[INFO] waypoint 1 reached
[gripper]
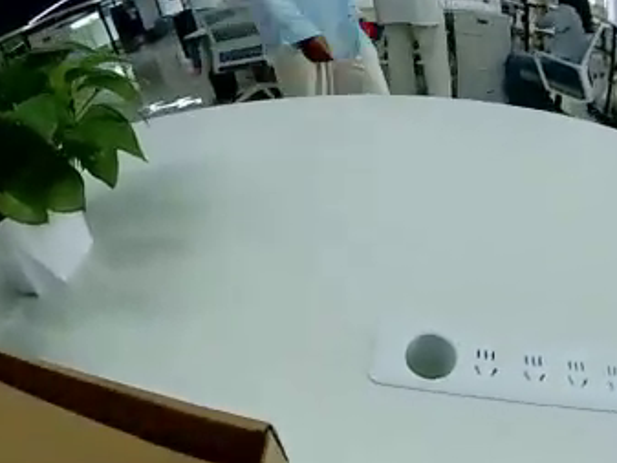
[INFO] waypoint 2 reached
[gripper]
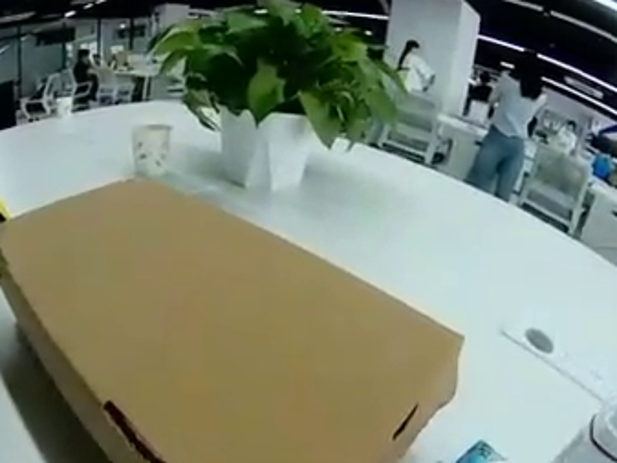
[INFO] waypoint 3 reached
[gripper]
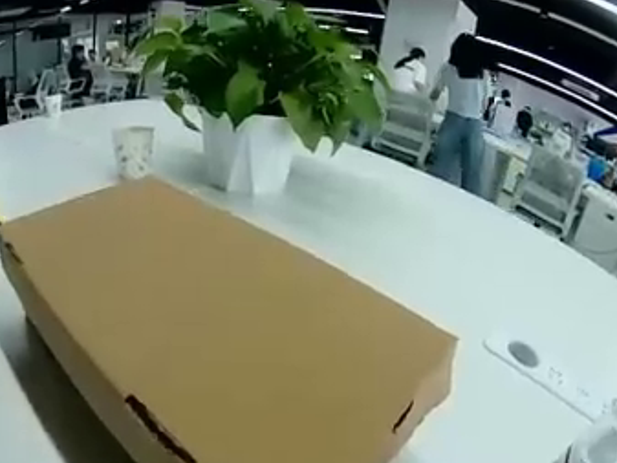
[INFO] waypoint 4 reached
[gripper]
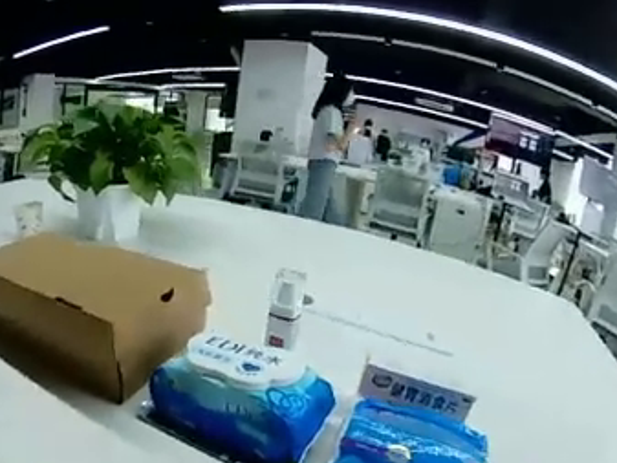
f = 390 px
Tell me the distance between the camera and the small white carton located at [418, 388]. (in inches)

About 13.1 inches

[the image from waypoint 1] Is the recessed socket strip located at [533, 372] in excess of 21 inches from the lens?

No

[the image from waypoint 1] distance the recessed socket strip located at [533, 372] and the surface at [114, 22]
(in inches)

About 244.8 inches

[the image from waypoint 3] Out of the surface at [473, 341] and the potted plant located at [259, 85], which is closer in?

The surface at [473, 341]

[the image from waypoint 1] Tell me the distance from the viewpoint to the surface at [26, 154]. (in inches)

About 12.7 inches

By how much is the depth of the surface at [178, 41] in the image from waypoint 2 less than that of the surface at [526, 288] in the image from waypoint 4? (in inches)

18.8 inches

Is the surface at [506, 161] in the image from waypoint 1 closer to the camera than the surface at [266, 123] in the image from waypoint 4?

Yes

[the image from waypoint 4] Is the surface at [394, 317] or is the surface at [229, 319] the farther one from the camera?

The surface at [394, 317]

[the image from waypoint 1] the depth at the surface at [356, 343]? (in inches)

About 11.8 inches

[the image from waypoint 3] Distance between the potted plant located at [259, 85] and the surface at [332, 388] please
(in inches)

About 15.4 inches

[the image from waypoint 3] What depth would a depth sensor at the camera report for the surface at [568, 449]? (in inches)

About 5.9 inches

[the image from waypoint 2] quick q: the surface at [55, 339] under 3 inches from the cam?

No

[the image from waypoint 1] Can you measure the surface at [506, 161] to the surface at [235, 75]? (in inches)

About 124.0 inches

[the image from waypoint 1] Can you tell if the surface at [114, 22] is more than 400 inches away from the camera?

No

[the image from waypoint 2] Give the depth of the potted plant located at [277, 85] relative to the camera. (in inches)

About 17.9 inches

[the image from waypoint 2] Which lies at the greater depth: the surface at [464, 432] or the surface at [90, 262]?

The surface at [464, 432]

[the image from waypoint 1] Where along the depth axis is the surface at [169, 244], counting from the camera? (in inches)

About 17.7 inches

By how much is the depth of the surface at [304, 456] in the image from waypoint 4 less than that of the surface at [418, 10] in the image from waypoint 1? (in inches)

65.2 inches

